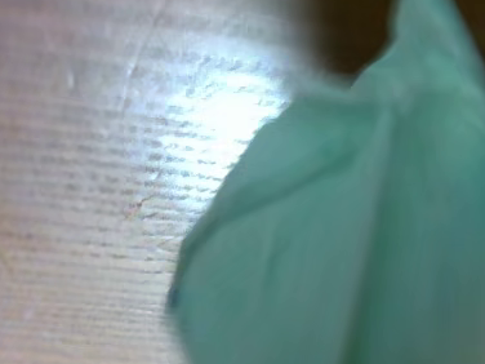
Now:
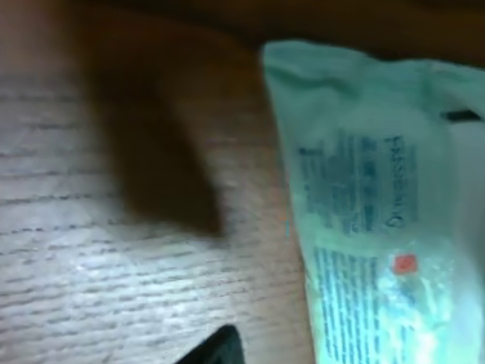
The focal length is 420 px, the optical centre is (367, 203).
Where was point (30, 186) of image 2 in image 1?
[203, 9]
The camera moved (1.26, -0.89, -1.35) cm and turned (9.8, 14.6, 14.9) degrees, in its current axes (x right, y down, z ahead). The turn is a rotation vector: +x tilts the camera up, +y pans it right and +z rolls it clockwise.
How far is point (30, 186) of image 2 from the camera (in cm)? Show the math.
Match in image 1: (203, 9)
Lens distortion: too large to triangulate
Estimated depth ≈ 8.8 cm
